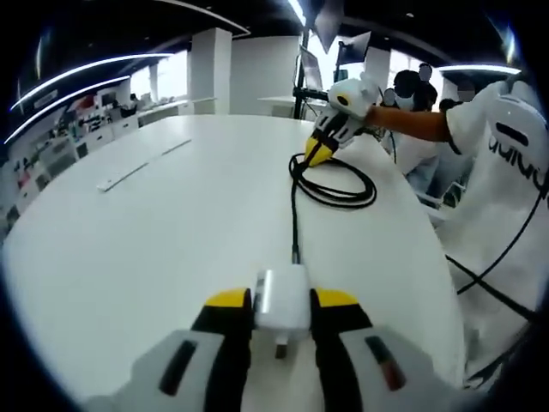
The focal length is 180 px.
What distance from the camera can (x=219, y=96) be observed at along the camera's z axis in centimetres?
355.7

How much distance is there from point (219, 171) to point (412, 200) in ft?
1.16

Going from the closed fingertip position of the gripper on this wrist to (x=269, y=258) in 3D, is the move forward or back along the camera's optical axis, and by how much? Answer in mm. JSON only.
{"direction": "forward", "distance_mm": 41}

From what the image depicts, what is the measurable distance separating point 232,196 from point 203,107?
3959mm

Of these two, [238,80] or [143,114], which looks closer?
[143,114]

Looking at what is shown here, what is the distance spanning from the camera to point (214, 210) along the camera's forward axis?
0.706 ft

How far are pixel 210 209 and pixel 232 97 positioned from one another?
17.333ft

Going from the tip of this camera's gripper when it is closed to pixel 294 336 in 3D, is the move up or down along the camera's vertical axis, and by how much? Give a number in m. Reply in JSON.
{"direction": "down", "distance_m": 0.020}

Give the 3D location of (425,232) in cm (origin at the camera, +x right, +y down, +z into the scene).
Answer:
(21.8, 4.0, 19.9)

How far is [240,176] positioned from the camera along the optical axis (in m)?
0.29

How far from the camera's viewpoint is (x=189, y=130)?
552 millimetres

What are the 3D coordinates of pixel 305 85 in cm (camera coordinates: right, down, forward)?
(12.8, -56.0, 70.5)

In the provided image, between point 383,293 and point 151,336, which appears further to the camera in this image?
point 383,293

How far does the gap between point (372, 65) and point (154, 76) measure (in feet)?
19.52

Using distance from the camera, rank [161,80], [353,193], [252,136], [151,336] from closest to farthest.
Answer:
[151,336]
[353,193]
[252,136]
[161,80]

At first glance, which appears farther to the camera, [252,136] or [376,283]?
[252,136]

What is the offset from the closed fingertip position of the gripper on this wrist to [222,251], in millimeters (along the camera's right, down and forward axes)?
(-52, -6, 44)

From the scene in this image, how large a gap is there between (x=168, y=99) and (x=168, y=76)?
76.9cm

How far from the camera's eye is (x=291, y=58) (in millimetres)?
3415

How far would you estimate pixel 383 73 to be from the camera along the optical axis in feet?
9.82

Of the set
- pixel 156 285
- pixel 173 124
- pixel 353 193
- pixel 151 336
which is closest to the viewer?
pixel 151 336

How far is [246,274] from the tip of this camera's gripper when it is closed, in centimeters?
3.7

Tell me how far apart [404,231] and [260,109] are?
16.324ft

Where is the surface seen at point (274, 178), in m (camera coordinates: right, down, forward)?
(-0.005, -0.044, 0.289)

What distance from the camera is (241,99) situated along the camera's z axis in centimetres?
434.6

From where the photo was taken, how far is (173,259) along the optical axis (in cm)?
15.1

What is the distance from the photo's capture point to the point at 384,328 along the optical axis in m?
0.10
